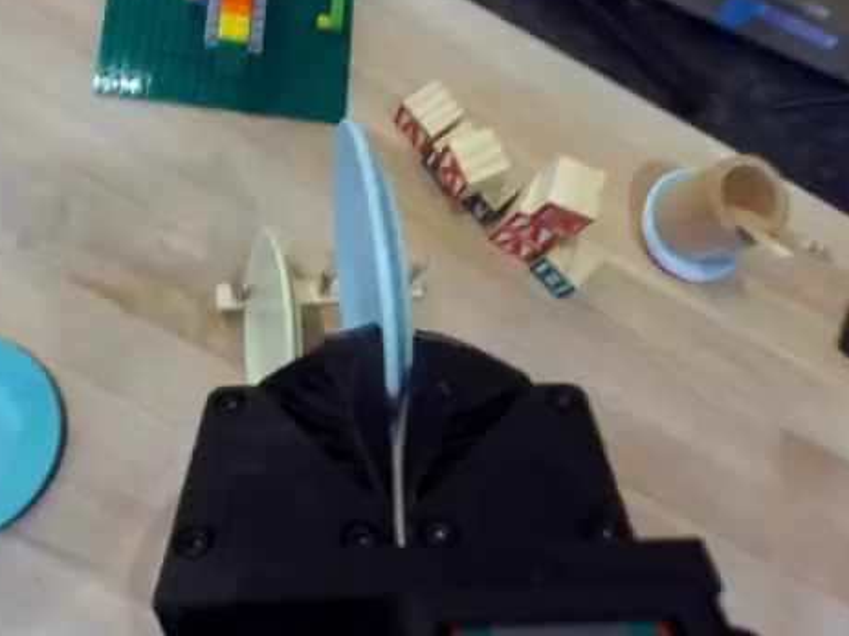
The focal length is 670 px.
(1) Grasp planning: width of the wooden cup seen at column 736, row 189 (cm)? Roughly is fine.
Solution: 6cm
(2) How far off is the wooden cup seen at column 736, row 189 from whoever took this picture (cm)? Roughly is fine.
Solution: 43cm
